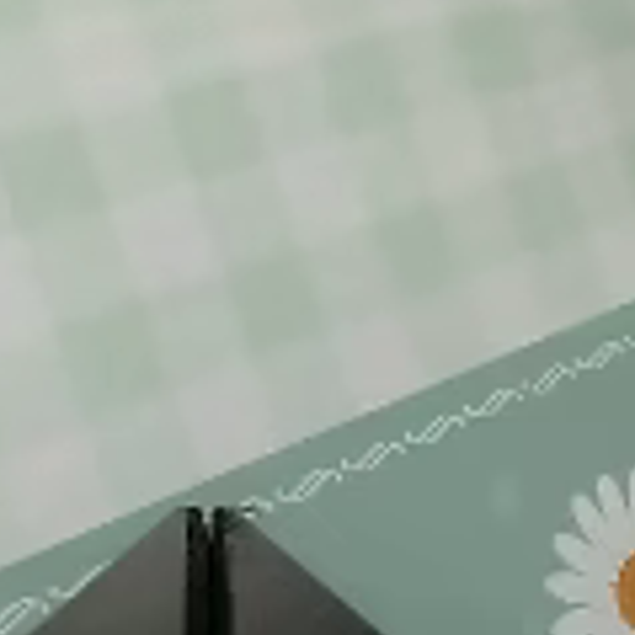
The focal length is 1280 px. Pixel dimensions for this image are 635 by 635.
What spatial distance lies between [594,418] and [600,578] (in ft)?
0.246

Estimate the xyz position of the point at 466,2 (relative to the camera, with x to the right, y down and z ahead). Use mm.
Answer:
(70, -149, 618)

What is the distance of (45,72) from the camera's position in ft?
1.659

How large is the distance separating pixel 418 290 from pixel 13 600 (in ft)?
0.741

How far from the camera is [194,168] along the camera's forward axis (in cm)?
53.2

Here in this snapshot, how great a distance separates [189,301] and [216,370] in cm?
3.0

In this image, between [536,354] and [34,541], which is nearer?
[34,541]

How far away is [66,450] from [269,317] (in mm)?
106

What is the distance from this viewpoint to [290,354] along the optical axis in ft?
1.775

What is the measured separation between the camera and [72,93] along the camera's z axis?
0.510 metres

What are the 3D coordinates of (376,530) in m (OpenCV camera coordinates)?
(0.025, 0.091, 0.549)

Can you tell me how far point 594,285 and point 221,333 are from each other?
0.203 m

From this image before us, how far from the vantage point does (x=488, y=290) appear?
23.54 inches

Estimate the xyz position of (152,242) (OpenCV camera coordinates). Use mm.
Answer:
(-67, -30, 517)

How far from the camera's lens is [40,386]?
1.589ft

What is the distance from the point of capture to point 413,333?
1.882ft

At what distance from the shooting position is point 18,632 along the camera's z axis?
46.5 cm

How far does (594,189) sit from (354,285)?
0.491 feet

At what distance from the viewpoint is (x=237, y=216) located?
538 mm

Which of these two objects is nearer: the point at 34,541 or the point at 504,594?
the point at 34,541

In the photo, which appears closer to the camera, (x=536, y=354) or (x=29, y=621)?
(x=29, y=621)
